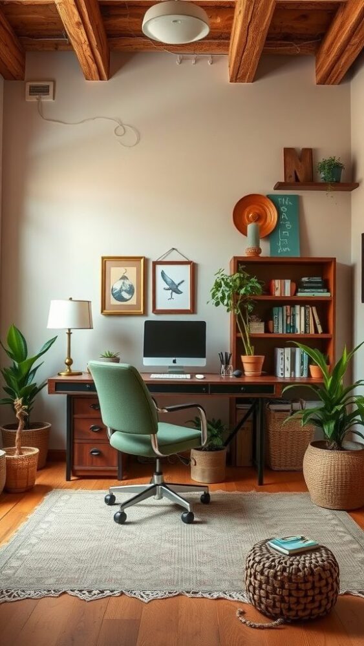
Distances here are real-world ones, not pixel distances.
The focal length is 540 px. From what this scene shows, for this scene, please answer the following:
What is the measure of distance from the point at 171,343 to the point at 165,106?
6.41 ft

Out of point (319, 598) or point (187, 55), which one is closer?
point (319, 598)

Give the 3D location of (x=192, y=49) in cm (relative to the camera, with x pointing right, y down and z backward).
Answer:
(9, -218, -434)

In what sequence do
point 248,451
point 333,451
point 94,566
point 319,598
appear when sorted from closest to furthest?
1. point 319,598
2. point 94,566
3. point 333,451
4. point 248,451

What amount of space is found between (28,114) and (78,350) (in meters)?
1.98

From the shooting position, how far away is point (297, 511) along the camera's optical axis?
320cm

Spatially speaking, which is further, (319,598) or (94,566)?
(94,566)

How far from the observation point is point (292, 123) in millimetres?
4438

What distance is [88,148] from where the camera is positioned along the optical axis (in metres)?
4.46

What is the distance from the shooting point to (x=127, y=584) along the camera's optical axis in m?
2.29

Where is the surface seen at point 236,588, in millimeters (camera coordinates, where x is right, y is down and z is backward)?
(227, 1108, -2273)

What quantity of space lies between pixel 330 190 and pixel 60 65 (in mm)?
2421

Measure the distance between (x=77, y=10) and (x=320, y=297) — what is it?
2572 mm

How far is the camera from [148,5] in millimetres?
3832

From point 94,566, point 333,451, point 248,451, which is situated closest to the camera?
point 94,566

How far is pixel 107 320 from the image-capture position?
4.43 meters

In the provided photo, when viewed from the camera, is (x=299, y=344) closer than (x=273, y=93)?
Yes

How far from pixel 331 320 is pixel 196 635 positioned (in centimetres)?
268

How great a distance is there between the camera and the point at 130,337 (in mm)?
4410

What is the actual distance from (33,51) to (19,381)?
2.68m

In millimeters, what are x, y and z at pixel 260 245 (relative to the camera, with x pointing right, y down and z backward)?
(631, -629, -4395)

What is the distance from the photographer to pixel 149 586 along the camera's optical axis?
7.48 feet

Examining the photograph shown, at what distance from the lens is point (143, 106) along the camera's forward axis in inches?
175
